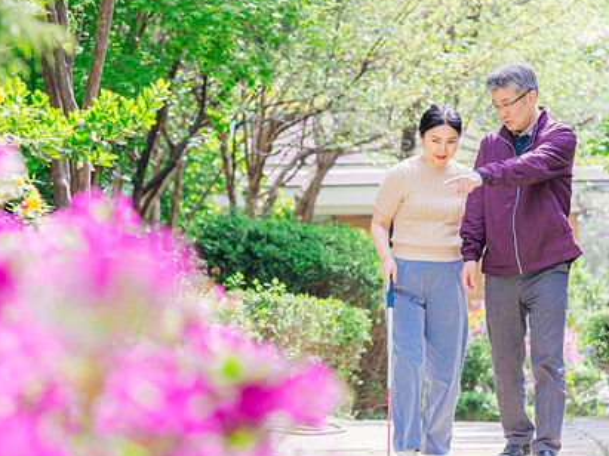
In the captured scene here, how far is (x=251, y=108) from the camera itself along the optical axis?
26946 millimetres

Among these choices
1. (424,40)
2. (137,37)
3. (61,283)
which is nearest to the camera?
(61,283)

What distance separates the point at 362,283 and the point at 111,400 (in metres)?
20.6

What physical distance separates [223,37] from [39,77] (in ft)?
8.51

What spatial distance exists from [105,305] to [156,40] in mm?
21372

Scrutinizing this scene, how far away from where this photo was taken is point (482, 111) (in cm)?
3041

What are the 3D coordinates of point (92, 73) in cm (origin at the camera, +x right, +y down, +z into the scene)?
(-177, -129, 1721)

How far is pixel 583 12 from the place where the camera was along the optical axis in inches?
1297

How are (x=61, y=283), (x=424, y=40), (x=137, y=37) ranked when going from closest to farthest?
1. (x=61, y=283)
2. (x=137, y=37)
3. (x=424, y=40)

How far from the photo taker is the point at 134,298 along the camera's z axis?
97.5 inches

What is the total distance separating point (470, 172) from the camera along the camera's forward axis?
1042cm

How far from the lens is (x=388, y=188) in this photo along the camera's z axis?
11.3 meters

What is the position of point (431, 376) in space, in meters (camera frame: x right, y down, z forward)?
(0.70, 0.82, 11.32)

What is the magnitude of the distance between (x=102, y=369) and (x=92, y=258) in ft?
0.87

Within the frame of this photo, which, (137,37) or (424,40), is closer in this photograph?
(137,37)

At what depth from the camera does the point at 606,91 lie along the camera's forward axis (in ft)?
156

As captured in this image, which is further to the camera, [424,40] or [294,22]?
[424,40]

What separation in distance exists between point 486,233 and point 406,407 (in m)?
1.04

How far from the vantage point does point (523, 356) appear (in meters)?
11.1

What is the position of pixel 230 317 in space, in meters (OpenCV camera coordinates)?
(-0.52, 0.62, 14.37)

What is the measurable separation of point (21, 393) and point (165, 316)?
0.48 meters

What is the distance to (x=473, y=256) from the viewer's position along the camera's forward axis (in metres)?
11.1

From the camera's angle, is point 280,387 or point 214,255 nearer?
point 280,387
